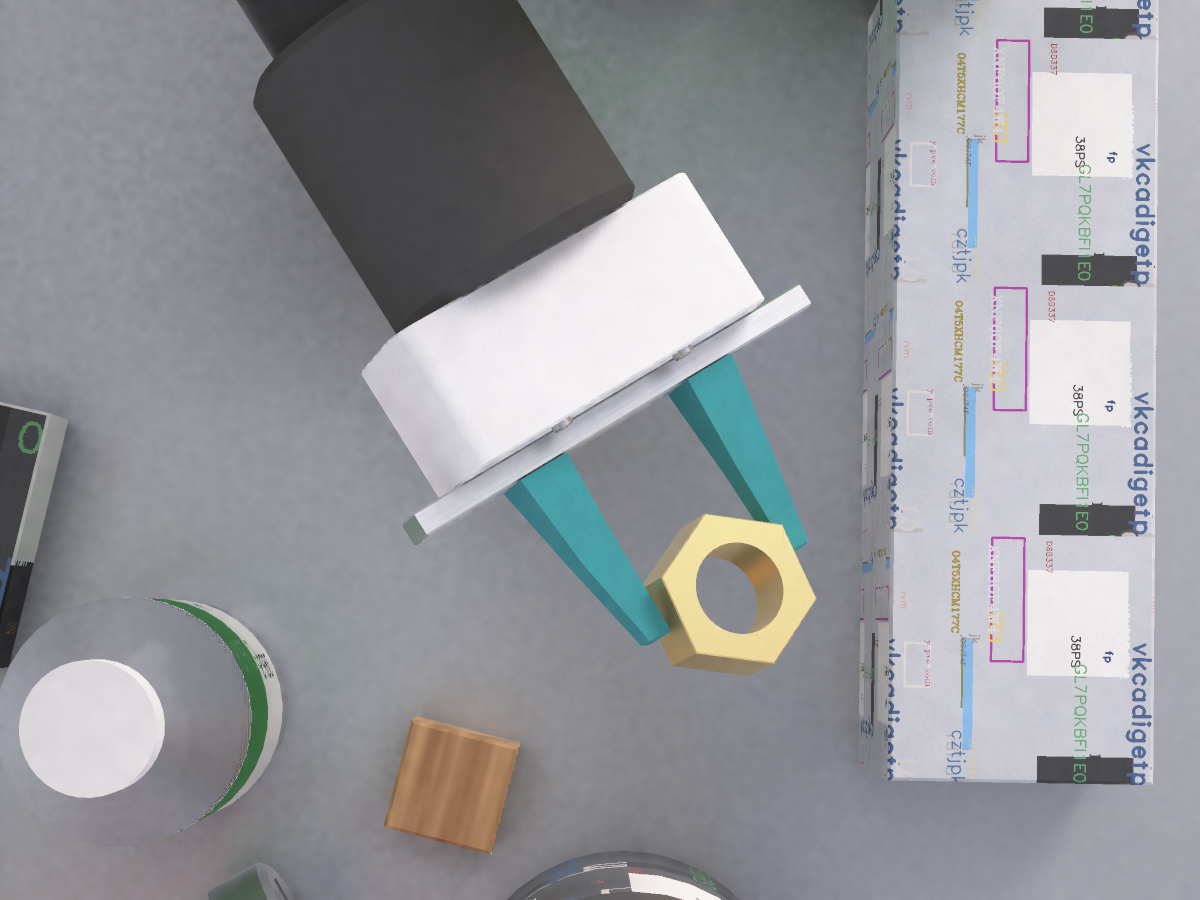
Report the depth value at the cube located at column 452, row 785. 0.750 m
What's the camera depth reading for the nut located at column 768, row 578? 0.658 m
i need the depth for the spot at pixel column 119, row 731 0.634 m
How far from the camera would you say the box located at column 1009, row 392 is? 0.710 m
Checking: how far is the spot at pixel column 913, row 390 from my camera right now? 0.710 m
